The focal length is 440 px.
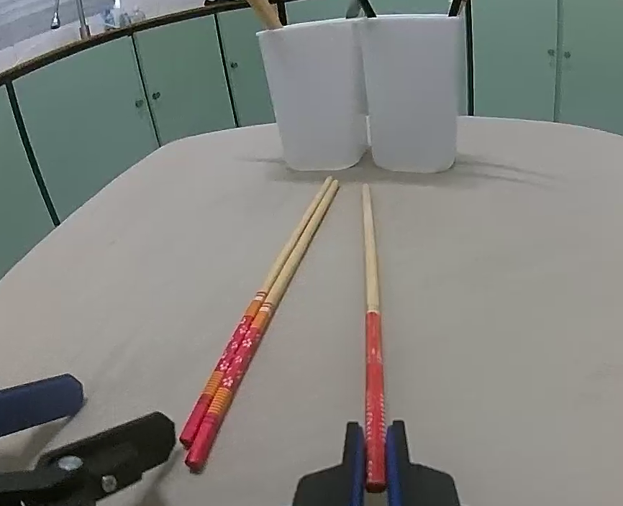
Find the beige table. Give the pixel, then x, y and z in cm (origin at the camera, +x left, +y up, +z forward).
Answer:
(588, 326), at (-12.0, -2.9, 16.3)

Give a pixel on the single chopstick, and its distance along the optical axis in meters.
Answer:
[370,305], 0.192 meters

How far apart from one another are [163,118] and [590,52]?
5.309 ft

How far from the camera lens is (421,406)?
0.147 m

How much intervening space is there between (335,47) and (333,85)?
0.103ft

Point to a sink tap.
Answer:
(83,26)

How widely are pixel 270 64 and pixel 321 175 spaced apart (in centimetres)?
9.9

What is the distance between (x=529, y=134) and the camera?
15.23 inches

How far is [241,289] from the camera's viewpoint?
23.2 centimetres

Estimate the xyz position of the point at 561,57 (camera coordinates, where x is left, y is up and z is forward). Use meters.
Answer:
(-0.901, 0.794, 1.373)

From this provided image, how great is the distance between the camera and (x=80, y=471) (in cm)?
9.5

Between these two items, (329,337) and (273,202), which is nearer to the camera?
(329,337)

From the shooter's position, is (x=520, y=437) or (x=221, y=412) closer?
(x=520, y=437)

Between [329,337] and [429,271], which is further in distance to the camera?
[429,271]

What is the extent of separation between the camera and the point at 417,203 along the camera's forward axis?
11.24 inches

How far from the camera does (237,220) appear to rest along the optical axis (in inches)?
12.12

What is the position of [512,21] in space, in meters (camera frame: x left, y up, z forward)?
(-0.724, 0.940, 1.418)

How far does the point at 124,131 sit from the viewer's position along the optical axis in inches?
58.47

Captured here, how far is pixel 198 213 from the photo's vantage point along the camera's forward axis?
332 mm

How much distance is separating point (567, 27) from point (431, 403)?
1715mm
